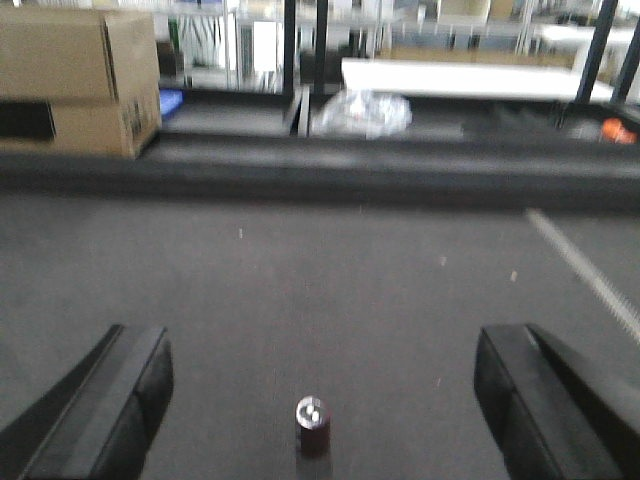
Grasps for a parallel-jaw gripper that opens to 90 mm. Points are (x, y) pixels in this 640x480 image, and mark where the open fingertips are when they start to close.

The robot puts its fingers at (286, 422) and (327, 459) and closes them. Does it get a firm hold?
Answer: Yes

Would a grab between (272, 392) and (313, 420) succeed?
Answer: No

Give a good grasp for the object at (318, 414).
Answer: [[284, 434], [341, 437]]

